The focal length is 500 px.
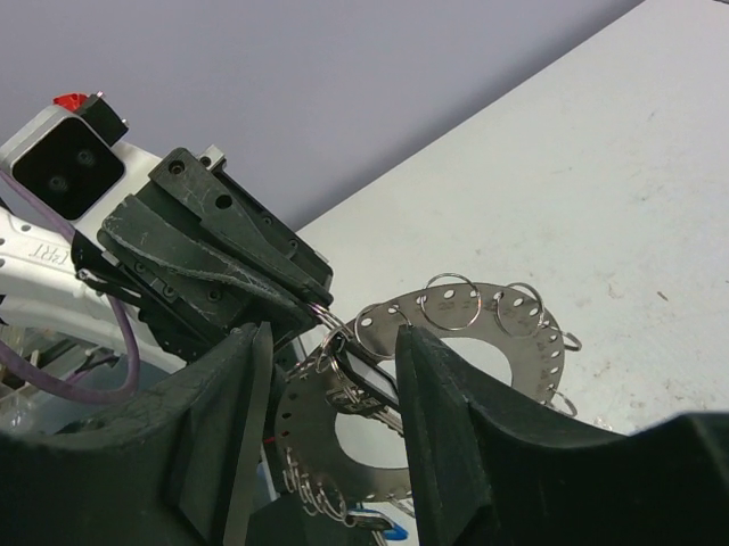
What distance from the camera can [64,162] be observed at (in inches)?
8.92

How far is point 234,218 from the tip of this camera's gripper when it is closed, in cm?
9.4

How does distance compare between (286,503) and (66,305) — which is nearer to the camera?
(66,305)

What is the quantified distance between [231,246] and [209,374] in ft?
0.390

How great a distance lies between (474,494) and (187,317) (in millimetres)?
201

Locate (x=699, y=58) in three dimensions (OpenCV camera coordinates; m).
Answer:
(0.420, -0.269, 0.631)

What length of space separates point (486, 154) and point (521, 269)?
206 millimetres

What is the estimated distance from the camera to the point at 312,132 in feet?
2.264

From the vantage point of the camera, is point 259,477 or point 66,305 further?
point 259,477

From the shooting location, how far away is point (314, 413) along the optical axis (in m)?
0.196

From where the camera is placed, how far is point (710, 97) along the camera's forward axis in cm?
59.0

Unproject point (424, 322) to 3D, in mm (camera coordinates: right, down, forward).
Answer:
(23, 19, 189)

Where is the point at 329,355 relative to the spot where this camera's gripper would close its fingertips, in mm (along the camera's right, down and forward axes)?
(-3, 13, 36)

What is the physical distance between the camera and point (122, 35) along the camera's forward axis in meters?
0.527

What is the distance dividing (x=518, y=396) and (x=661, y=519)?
0.055 metres

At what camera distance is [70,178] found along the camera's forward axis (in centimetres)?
23.1

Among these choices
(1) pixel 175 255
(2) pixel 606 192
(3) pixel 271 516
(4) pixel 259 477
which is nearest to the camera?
(1) pixel 175 255

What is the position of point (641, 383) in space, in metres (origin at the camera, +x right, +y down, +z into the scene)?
(0.241, 0.097, 0.438)

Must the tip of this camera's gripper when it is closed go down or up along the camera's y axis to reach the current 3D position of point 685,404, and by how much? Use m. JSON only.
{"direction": "down", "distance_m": 0.090}

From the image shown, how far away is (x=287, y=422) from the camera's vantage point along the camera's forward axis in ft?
0.651

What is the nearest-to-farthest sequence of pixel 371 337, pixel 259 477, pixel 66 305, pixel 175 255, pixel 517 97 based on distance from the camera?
pixel 371 337, pixel 175 255, pixel 66 305, pixel 259 477, pixel 517 97

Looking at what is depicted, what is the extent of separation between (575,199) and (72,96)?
0.518 metres

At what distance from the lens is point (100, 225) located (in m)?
0.244

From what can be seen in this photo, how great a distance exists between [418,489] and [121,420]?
0.072 meters

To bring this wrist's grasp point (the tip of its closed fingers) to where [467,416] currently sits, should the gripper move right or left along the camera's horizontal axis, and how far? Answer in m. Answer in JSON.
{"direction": "right", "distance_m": 0.026}

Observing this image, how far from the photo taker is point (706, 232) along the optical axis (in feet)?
1.622

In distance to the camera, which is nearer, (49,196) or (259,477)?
(49,196)
